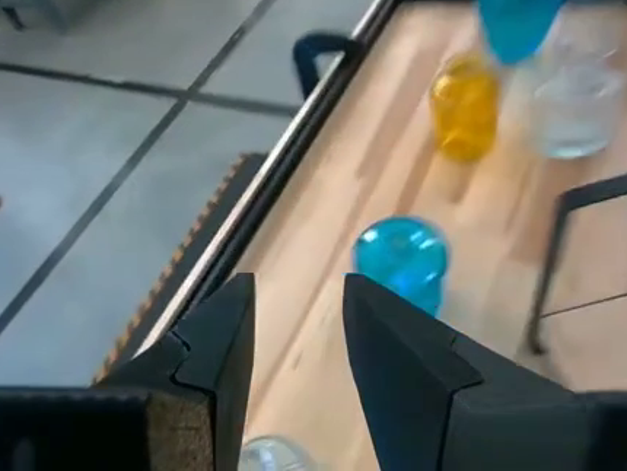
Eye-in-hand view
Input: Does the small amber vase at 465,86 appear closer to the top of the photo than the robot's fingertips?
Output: yes
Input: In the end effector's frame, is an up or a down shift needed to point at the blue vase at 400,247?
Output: down
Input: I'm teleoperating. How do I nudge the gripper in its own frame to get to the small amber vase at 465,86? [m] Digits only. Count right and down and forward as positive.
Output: 0.174, -0.017, 0.347
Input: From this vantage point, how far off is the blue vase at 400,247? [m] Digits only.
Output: 0.341
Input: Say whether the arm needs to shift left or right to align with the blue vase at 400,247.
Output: right
